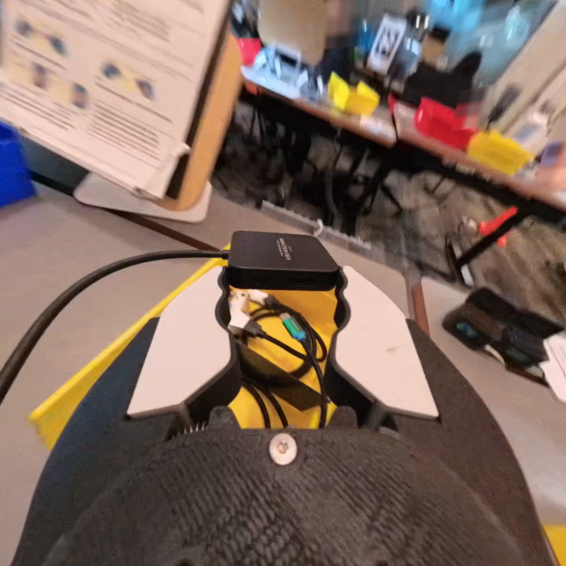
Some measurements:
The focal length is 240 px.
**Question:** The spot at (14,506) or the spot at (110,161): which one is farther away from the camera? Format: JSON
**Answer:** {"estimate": "spot at (110,161)"}

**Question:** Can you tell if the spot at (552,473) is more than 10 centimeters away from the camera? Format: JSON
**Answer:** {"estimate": true}

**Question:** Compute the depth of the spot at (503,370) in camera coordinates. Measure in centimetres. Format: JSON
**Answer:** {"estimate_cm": 44.1}

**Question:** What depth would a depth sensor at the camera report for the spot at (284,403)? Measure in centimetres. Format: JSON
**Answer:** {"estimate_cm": 31.0}

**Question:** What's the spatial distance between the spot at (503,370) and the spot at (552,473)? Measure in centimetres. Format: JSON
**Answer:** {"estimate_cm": 15.1}

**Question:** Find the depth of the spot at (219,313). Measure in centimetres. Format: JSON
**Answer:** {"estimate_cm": 9.4}

